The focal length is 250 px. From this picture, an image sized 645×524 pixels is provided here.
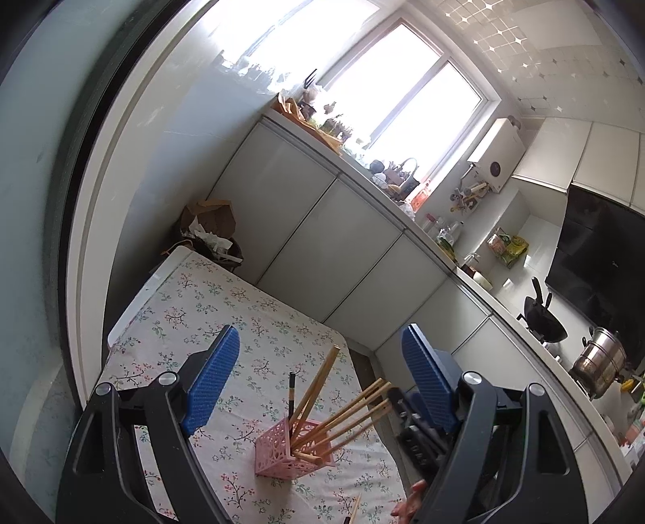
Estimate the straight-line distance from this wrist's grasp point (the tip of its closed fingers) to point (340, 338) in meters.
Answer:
0.67

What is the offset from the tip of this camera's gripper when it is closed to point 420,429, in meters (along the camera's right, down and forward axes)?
(0.089, 0.115, 0.046)

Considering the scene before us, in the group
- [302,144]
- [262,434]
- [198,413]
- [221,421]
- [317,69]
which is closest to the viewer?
[198,413]

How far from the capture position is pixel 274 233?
1033mm

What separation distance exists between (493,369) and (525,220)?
4.385 feet

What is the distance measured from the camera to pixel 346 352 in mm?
727

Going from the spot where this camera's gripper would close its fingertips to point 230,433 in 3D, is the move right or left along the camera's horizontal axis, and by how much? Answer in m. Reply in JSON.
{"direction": "left", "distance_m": 0.142}

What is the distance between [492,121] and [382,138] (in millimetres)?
958

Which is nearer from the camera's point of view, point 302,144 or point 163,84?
point 163,84

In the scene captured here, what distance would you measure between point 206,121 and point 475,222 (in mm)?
1784

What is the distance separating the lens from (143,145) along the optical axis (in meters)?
0.12

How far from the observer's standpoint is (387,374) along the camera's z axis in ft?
4.00

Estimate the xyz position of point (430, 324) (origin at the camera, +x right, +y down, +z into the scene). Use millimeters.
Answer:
(552, 308, 1167)

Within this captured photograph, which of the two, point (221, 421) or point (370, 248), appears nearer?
point (221, 421)

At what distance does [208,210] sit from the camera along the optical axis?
2.573ft

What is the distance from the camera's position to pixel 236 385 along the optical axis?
0.39 meters

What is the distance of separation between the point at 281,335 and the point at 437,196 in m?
1.51

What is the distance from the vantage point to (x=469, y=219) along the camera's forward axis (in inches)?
64.29

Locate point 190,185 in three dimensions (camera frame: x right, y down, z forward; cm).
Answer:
(-39.3, -23.6, 64.2)

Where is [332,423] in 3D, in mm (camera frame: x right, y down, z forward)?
(14, 234, 311)

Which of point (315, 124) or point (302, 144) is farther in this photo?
point (315, 124)

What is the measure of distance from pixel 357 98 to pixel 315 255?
1.15 meters

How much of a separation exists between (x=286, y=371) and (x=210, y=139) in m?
0.60

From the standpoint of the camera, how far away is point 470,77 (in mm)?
1321

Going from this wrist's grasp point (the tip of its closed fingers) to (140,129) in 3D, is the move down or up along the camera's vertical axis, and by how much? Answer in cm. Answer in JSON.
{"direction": "up", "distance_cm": 11.2}

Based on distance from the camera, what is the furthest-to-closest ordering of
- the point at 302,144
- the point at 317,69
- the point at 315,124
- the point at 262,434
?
1. the point at 315,124
2. the point at 317,69
3. the point at 302,144
4. the point at 262,434

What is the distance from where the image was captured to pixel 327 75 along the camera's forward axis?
1292 mm
